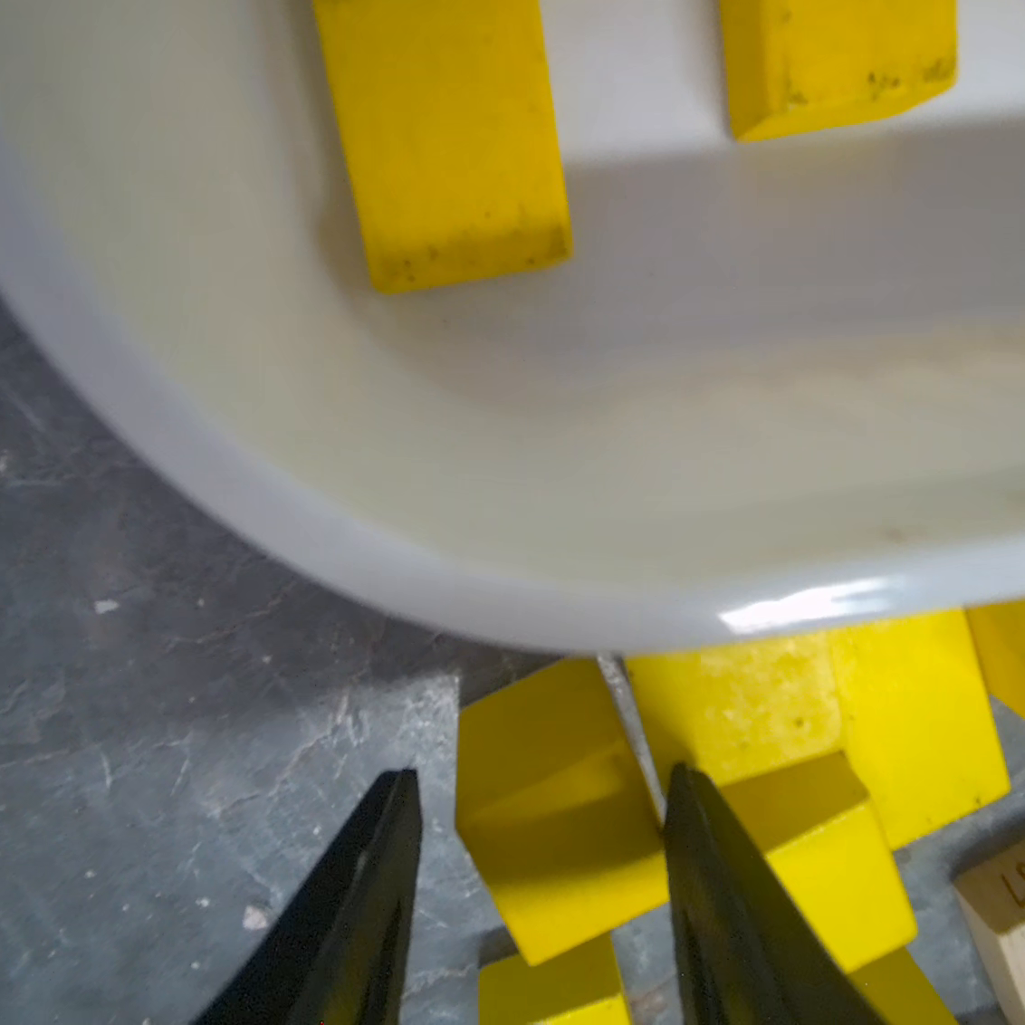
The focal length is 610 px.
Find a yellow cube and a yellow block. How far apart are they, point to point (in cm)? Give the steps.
Yellow cube: at (554, 800), depth ≈ 9.7 cm
Yellow block: at (427, 8), depth ≈ 7.9 cm
Gap across the image ≈ 10.7 cm
Depth gap = 9.7 − 7.9 = 1.8 cm
Distance = √(gap across the image² + depth gap²) = √(10.7² + 1.8²) = 10.9 cm
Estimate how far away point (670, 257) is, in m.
0.10
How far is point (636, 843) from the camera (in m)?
0.10
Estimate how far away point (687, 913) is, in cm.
8.3
